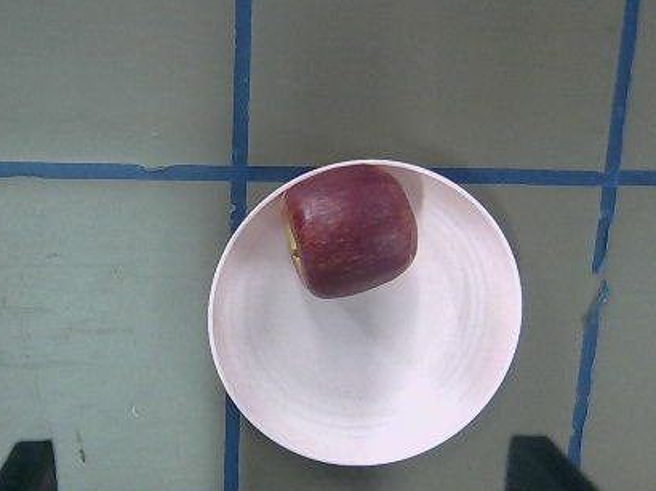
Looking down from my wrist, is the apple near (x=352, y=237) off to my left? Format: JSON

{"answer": false}

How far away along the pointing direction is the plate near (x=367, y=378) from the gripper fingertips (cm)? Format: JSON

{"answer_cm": 33}

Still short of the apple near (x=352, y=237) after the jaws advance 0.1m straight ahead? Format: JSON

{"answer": true}

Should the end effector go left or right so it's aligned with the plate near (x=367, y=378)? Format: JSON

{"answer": "right"}

